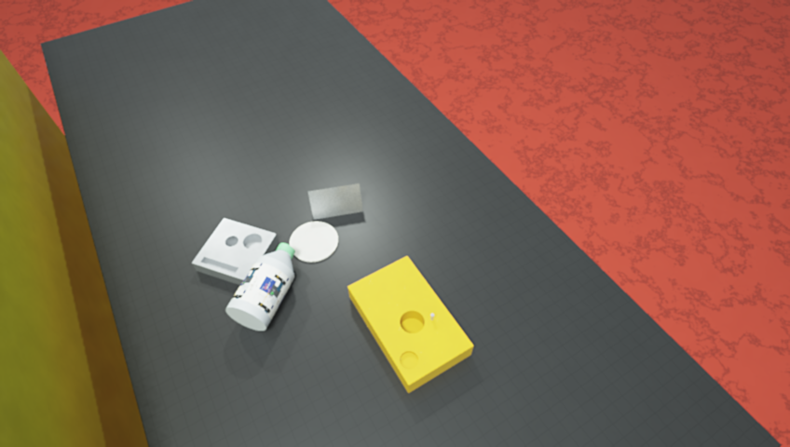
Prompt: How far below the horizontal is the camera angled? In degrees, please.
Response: about 53 deg

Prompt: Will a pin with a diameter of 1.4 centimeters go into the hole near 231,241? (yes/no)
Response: yes

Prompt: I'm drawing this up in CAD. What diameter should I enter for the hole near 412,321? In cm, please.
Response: about 3.9 centimeters

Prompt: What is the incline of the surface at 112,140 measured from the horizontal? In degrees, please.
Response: about 0 deg

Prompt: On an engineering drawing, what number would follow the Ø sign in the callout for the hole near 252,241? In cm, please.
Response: about 3.4 centimeters

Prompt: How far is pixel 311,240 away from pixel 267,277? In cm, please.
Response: about 14.0 centimeters

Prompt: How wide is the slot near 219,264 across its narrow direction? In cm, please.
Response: about 1.2 centimeters

